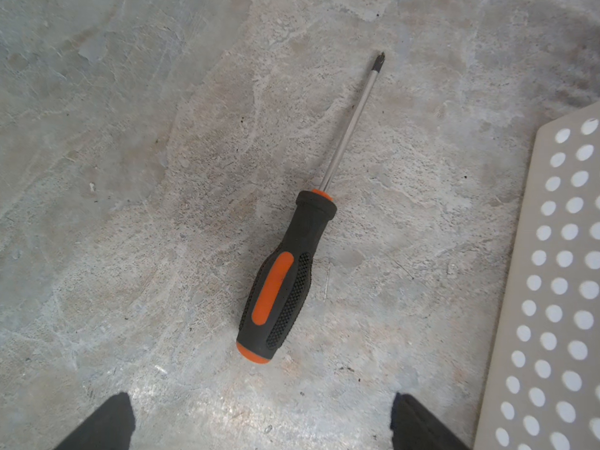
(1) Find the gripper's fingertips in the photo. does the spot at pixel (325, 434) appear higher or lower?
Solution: In the photo, the spot at pixel (325, 434) appears lower than the gripper's fingertips.
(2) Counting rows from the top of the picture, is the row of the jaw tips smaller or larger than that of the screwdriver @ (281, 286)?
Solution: The row number is larger for the jaw tips.
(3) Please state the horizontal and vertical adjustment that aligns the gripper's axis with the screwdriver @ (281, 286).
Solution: The gripper should go 0.3 inches right and 0.8 inches down.
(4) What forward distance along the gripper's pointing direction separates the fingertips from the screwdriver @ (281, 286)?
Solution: Around 2.9 inches forward.
